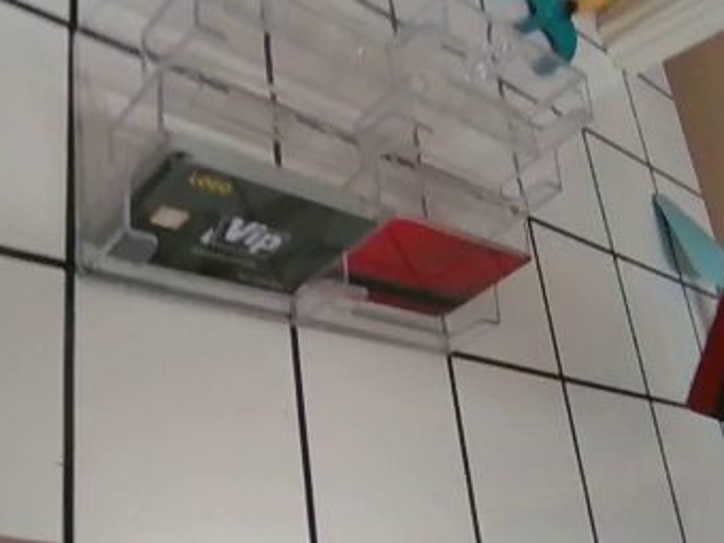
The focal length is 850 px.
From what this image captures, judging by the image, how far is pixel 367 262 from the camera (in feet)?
1.130

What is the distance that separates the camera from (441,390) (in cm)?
39.6

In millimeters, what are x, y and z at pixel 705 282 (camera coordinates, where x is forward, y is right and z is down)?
(692, 266, 9)

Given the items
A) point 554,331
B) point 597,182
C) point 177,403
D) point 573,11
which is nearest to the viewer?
point 177,403

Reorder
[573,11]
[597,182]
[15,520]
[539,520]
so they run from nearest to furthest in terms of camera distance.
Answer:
[15,520]
[539,520]
[597,182]
[573,11]

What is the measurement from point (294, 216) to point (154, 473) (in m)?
0.100

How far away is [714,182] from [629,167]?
0.174 metres

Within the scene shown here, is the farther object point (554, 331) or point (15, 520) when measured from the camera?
point (554, 331)

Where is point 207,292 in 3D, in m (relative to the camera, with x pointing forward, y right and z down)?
(0.312, -0.058, 0.008)

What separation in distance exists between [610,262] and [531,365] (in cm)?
14.9

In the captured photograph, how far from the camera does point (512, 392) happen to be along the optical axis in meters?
0.439

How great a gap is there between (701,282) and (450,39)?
320 millimetres

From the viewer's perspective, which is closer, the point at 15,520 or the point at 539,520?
the point at 15,520

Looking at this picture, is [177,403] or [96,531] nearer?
[96,531]

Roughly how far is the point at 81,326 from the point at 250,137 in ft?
0.420

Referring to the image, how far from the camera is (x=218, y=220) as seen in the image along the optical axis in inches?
11.16

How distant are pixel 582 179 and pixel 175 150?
39.8 centimetres

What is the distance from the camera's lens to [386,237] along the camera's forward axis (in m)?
0.331

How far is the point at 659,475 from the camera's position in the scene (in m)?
0.521

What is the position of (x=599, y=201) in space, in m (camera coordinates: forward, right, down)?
(0.599, 0.160, -0.047)

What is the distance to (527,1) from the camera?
0.631 meters

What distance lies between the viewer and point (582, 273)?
54.2 centimetres

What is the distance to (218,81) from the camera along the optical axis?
1.180 ft
